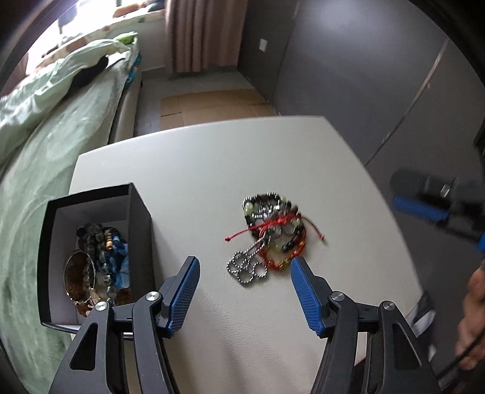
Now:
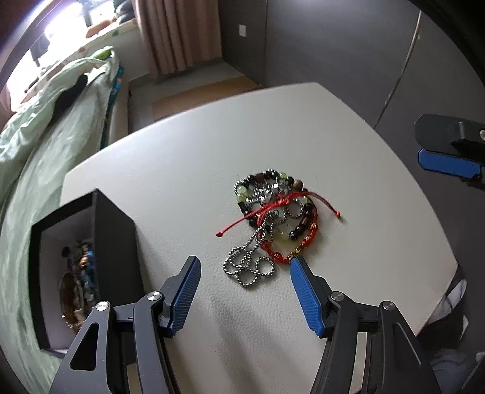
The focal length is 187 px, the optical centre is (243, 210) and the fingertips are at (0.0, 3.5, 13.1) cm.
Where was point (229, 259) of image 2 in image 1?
[232, 260]
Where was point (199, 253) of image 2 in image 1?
[208, 251]
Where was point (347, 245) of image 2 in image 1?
[326, 262]
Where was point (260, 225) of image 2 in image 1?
[261, 237]
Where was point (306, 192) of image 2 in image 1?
[299, 216]
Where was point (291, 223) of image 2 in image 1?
[284, 239]
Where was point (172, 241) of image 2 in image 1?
[184, 239]
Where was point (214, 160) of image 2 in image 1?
[227, 176]
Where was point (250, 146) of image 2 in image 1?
[259, 169]
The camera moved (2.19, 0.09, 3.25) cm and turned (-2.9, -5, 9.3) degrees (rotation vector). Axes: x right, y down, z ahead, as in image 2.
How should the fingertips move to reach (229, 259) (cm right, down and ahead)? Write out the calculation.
In image 1: (232, 260)
Lens distortion: small
Corrected for the turn = (232, 260) rotated by (2.9, 5, -9.3) degrees = (256, 250)
Shift in x = 256 - 229 = 27 px
Pixels from centre = 256 - 243 = 13 px
Depth = (focal length * move right - pixels from centre * move ahead) / shift = (187 * 2.19 - 13 * 3.25) / 27 = (409.53 - 42.25) / 27 = 367.28 / 27 = 13.6 cm
Right of the camera = (x - centre x) * depth / focal length = (229 - 243) * 13.6 / 187 = -1.0 cm
Down from the camera = (y - centre y) * depth / focal length = (259 - 210) * 13.6 / 187 = 3.6 cm
Offset = (right, down, depth) - fingertips = (-1.0, 3.6, 13.6) - (0.0, 3.5, 13.1) = (-1.0, 0.1, 0.5) cm
Between the fingers? yes
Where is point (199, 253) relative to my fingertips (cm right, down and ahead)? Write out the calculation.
In image 1: (208, 251)
Lens distortion: small
Corrected for the turn = (208, 251) rotated by (2.9, 5, -9.3) degrees = (231, 245)
Shift in x = 231 - 199 = 32 px
Pixels from centre = 231 - 243 = -12 px
Depth = (focal length * move right - pixels from centre * move ahead) / shift = (187 * 2.19 - (-12) * 3.25) / 32 = (409.53 - (-39)) / 32 = 448.53 / 32 = 14.0 cm
Right of the camera = (x - centre x) * depth / focal length = (199 - 243) * 14.0 / 187 = -3.3 cm
Down from the camera = (y - centre y) * depth / focal length = (253 - 210) * 14.0 / 187 = 3.2 cm
Offset = (right, down, depth) - fingertips = (-3.3, 3.2, 14.0) - (0.0, 3.5, 13.1) = (-3.3, -0.3, 0.9) cm
Between the fingers? maybe
